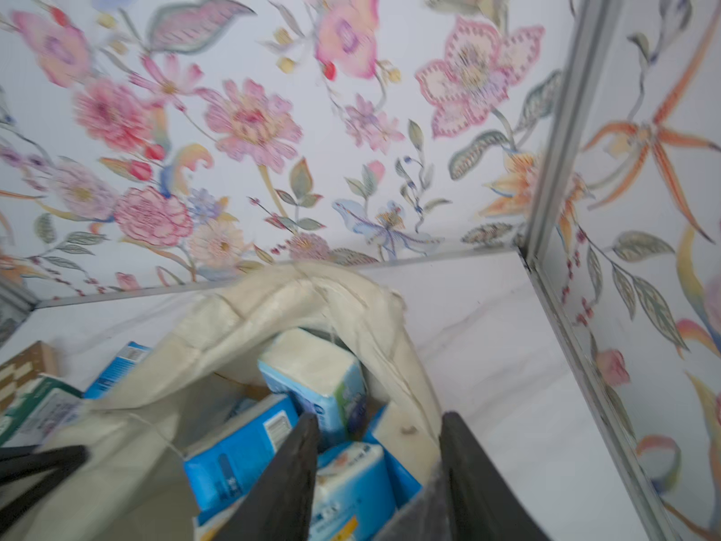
To narrow the gap between the blue-and-white pack seen at (230, 457) and the pale blue pack seen at (353, 500) by nudging only the pale blue pack seen at (353, 500), which side of the pale blue pack seen at (353, 500) do you touch, right or left, in the camera's view?
Right
If the robot turned its wrist camera as little as possible so that the blue-and-white pack seen at (230, 457) ended up dead centre, would it turn right or left?
Left
